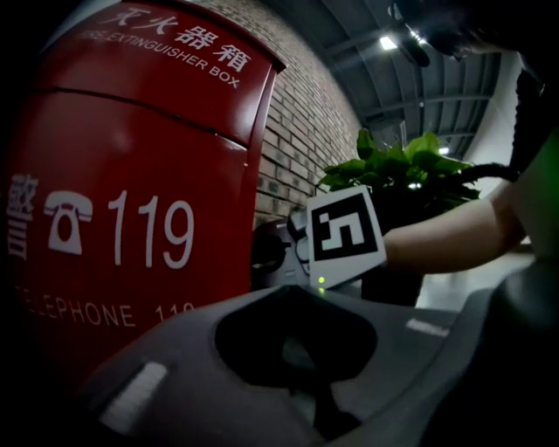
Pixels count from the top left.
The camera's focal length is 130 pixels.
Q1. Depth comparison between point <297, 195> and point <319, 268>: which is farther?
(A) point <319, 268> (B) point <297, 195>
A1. B

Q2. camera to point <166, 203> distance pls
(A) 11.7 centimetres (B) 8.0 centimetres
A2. B

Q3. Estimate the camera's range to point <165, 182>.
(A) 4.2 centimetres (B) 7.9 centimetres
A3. B

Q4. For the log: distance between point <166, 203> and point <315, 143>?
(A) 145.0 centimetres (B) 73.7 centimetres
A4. B

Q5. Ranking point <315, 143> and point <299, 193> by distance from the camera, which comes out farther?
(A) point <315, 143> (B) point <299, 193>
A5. A

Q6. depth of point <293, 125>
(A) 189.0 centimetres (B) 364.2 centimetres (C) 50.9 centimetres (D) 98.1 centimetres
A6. C

